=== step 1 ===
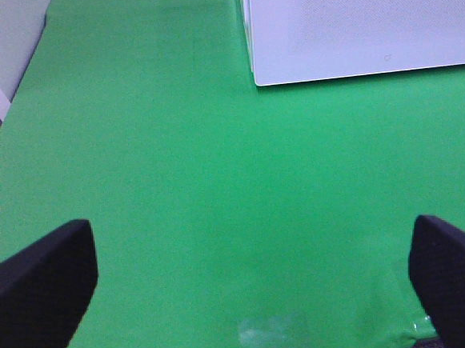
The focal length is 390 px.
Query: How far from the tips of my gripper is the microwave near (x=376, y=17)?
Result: Estimated at 44.6 cm.
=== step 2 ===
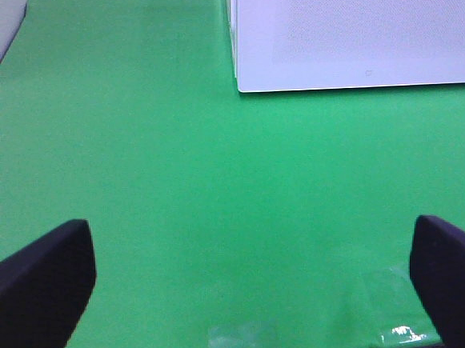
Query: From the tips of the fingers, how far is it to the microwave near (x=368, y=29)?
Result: The microwave near (x=368, y=29) is 44.6 cm away.
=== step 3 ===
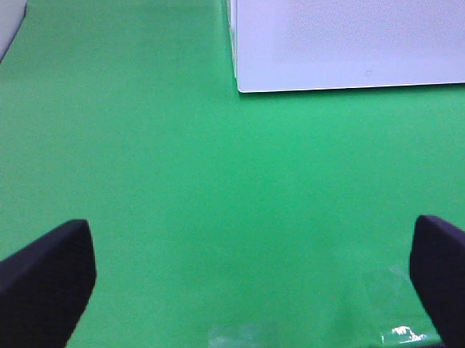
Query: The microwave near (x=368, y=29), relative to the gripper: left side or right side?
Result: Right, judging by the image.
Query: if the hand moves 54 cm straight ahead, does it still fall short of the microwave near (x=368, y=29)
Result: nope
